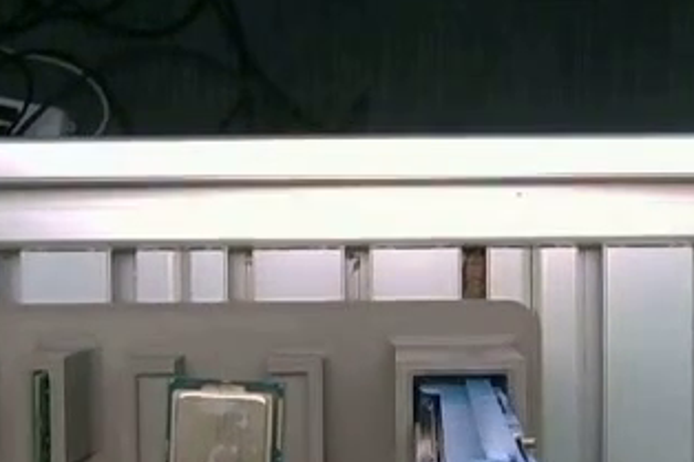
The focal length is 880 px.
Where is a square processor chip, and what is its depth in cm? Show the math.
Pixel: (222, 427)
Opposite edges: (169, 435), (279, 440)
Size in pixels = sqrt((279 - 169)^2 + (440 - 435)^2) = 110 px
Real size: about 3.5 cm
Depth = focal length * real size / size in pixels = 880 * 3.5 / 110 = 28.0 cm
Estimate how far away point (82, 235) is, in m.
0.297
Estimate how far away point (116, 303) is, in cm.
29.0
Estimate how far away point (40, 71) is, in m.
1.105
